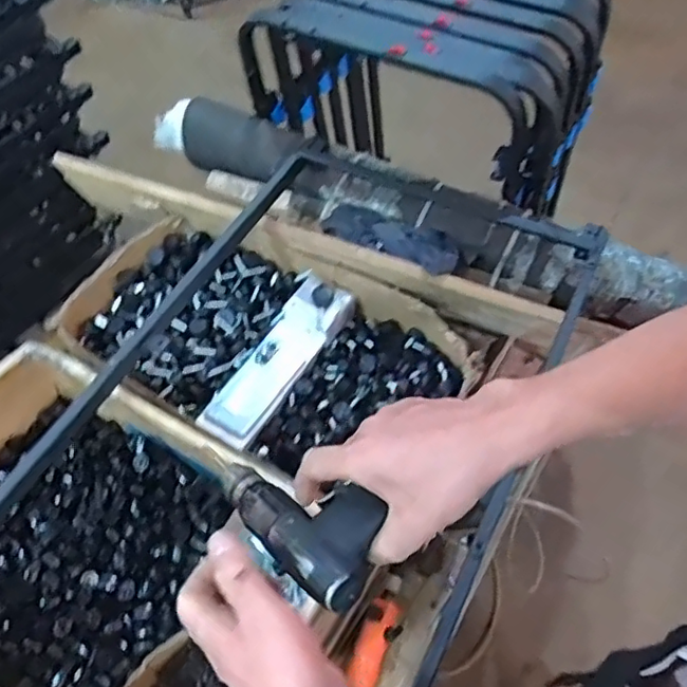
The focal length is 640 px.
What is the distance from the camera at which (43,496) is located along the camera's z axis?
863mm

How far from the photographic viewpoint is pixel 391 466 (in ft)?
1.413

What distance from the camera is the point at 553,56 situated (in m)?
0.941

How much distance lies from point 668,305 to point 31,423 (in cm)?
90.6

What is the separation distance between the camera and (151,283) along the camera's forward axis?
1.022 metres

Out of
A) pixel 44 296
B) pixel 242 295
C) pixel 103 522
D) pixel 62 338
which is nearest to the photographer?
pixel 103 522

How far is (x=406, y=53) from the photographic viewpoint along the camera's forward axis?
89.9 cm

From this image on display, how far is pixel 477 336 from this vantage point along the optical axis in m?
1.026

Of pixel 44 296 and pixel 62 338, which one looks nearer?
pixel 62 338

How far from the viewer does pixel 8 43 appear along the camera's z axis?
1583mm

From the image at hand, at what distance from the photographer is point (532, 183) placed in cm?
99.5

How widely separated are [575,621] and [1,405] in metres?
1.293

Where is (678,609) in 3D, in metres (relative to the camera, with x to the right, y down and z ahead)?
(0.780, 0.620, 1.503)

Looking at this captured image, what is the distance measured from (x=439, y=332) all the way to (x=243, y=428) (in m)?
0.309

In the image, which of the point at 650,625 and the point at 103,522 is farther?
the point at 650,625

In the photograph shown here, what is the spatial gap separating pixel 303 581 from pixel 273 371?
1.714 feet

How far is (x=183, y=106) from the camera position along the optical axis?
1182 millimetres

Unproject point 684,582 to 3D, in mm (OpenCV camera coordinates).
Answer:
(794, 557, 1501)

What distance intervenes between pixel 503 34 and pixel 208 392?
0.678 meters

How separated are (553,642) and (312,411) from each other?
3.104ft

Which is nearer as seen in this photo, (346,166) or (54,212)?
(346,166)

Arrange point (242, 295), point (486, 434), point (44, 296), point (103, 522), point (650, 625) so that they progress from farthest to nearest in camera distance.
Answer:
point (44, 296)
point (650, 625)
point (242, 295)
point (103, 522)
point (486, 434)

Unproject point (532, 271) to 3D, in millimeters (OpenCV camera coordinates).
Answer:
(275, -106, 935)
